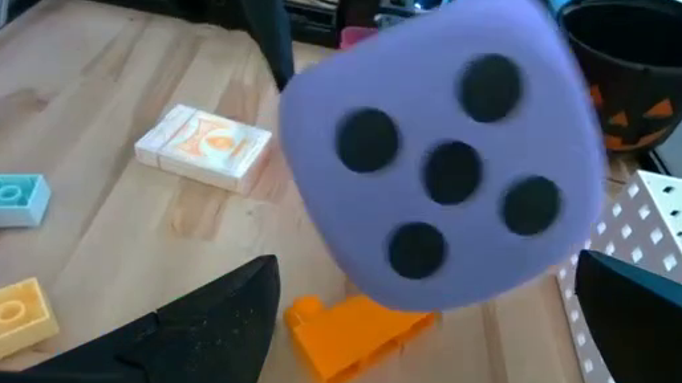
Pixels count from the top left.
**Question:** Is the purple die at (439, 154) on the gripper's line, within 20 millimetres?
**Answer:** no

